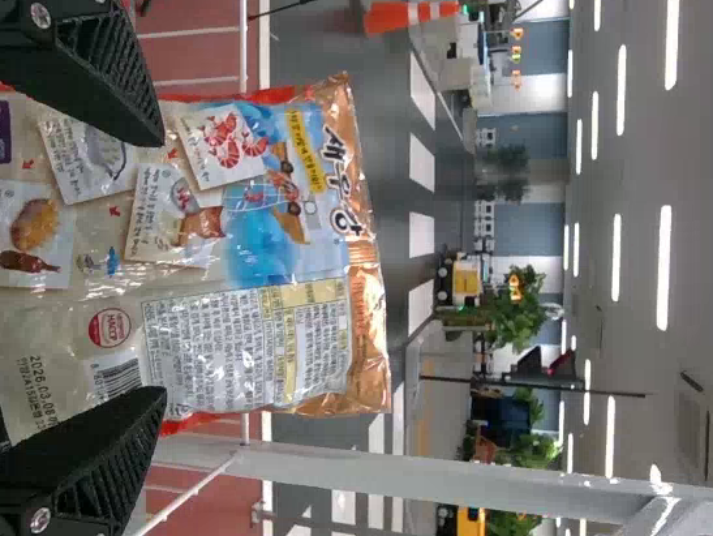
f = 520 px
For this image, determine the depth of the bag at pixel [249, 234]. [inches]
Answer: The camera sees the bag at pixel [249, 234] at a depth of 8.4 in.
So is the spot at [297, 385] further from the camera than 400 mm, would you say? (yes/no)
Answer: No
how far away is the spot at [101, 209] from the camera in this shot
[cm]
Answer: The spot at [101, 209] appears at a camera distance of 19.7 cm.
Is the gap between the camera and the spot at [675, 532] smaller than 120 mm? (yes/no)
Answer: No
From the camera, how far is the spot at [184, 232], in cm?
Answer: The range from the camera to the spot at [184, 232] is 20.6 cm.
